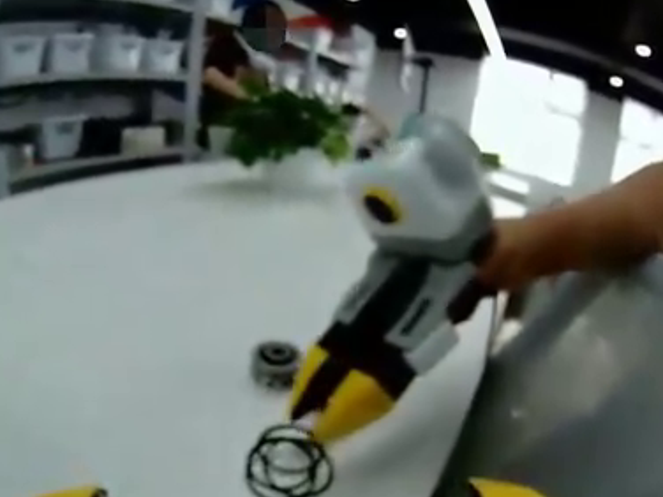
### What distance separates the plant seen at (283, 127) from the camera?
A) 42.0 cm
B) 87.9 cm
B

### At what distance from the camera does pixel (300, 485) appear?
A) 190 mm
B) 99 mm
A

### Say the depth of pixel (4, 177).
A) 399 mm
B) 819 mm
B

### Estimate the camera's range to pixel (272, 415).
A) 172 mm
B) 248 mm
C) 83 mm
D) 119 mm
B

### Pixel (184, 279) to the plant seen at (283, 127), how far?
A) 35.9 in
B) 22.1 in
B

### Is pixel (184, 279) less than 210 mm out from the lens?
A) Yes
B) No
B

